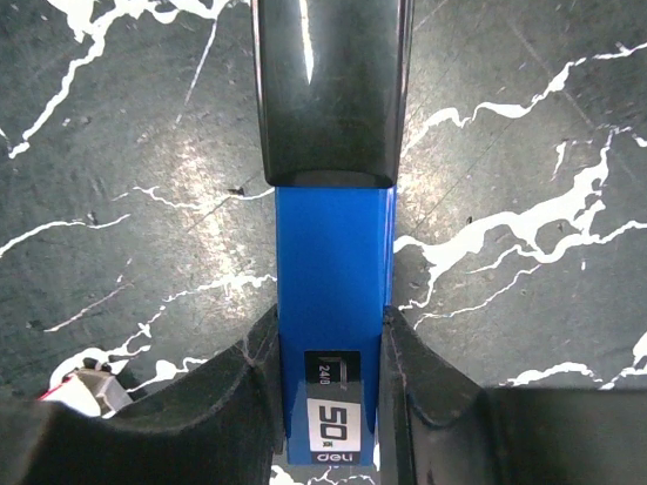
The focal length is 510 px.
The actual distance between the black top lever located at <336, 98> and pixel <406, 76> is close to 0.013m.
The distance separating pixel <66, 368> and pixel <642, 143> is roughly 0.197m.
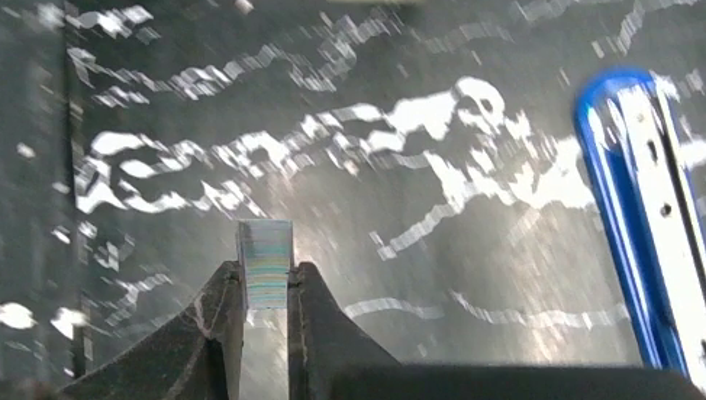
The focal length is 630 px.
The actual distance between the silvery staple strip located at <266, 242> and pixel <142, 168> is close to 0.195m.
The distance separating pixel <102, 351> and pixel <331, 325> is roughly 0.258m.
